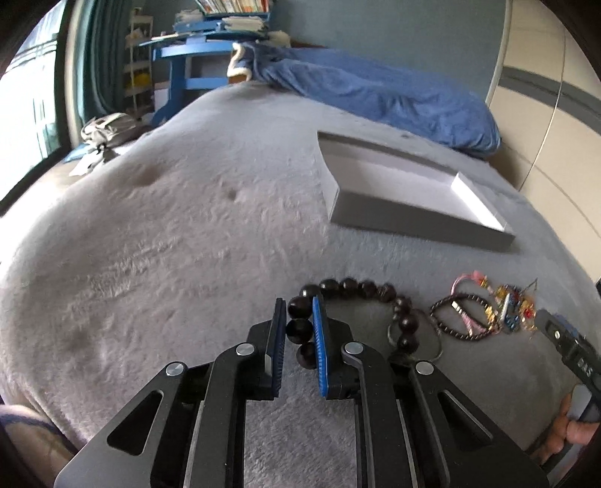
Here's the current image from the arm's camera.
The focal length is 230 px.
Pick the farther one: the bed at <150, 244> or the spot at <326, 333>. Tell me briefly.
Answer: It would be the bed at <150, 244>.
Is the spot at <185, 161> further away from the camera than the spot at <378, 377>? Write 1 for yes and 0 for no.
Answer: 1
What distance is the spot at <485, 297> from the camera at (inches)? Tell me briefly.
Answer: Around 6.9 in.
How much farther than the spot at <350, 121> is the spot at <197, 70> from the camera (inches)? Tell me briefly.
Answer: Something like 29.9 in.
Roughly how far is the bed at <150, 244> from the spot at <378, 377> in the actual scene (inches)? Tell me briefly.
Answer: I get 6.7 in.
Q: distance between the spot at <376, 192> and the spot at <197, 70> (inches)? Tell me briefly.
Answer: That's roughly 79.8 in.
